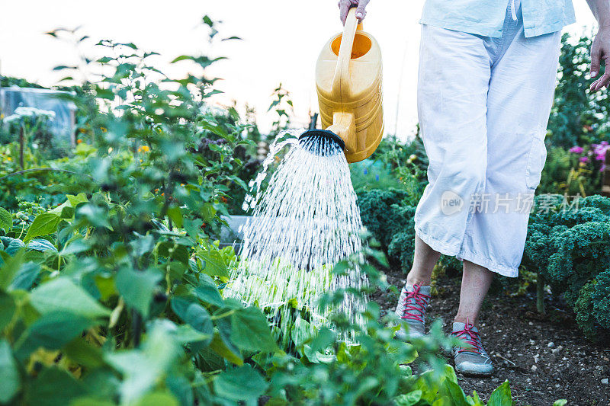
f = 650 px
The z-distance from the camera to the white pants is 1.63 m.
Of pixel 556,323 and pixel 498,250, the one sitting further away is pixel 556,323.
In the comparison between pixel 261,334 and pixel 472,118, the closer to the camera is pixel 261,334.
